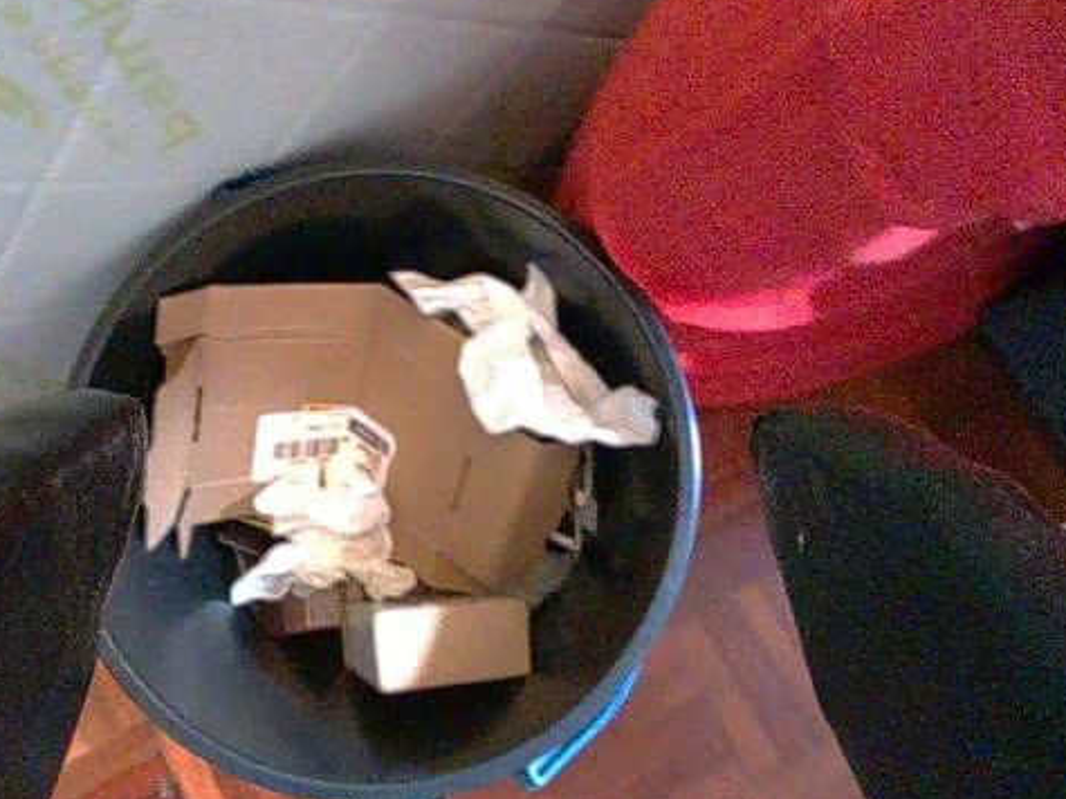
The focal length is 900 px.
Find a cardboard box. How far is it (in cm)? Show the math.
Position in the image: (429, 643)
Edge pixels: (343, 650), (529, 636)
Apparent size = sqrt((529 - 343)^2 + (650 - 636)^2) = 187 px
Physical size ≈ 10.5 cm
Distance = focal length * physical size / apparent size = 900 * 10.5 / 187 = 50.5 cm
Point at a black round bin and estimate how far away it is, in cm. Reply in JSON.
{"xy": [270, 737], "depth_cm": 42.2}
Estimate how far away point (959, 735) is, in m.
0.069
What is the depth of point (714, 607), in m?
0.672
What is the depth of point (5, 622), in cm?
6.7
